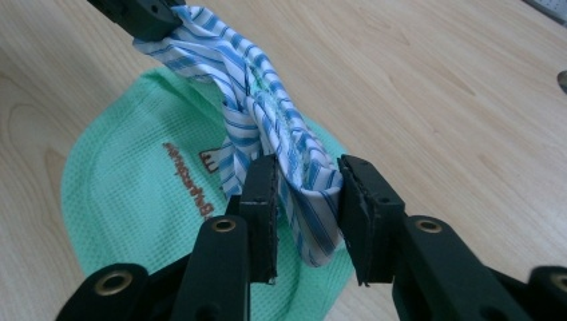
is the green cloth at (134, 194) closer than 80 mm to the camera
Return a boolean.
False
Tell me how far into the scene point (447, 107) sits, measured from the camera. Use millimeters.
~232 mm.
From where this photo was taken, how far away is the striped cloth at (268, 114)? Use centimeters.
~9.9 cm.
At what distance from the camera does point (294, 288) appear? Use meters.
~0.148 m.
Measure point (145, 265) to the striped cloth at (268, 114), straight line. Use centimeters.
~10.4 cm.
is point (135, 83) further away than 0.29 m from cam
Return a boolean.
False
